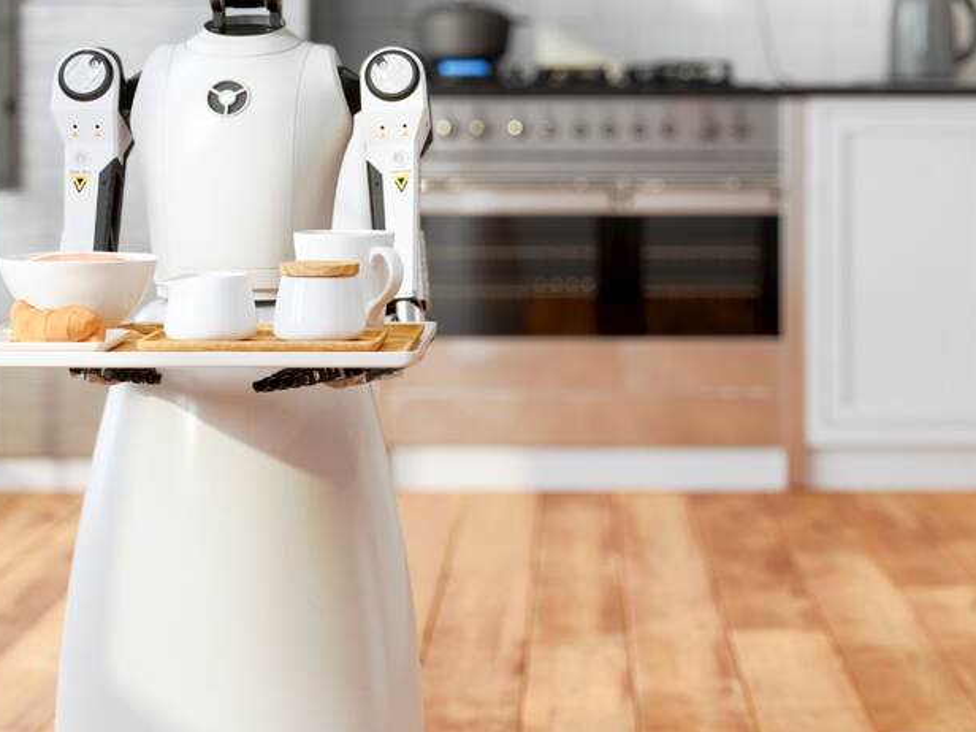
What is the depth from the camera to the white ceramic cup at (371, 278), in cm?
170.1
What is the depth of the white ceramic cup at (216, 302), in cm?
161.3
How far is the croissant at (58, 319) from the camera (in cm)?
156.3
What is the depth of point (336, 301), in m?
1.61
